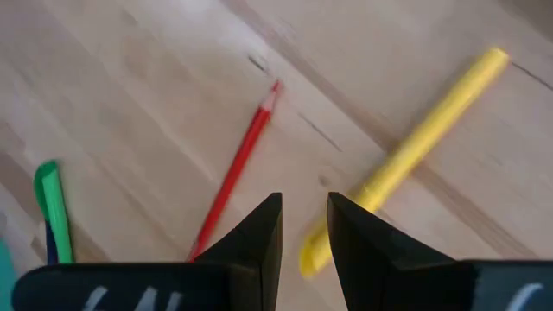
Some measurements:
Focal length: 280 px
Report the long thin red pencil located at (263, 112)'s offset above or below the gripper's aim line in the tool frame. Answer in a sentence.
To bring the jaws onto the long thin red pencil located at (263, 112) vertically in the wrist view, the gripper should travel 24 millimetres up.

How much reach is still needed along the approach axis to get level with the long thin red pencil located at (263, 112)? Answer in a sentence.
Counting only the direction the gripper points, the long thin red pencil located at (263, 112) is ahead of the jaw tips by 54 millimetres.

The long thin red pencil located at (263, 112), left or right of the fingertips, and how much? Answer in a sentence.
The sideways correction needed to align the end effector with the long thin red pencil located at (263, 112) is 20 millimetres left.

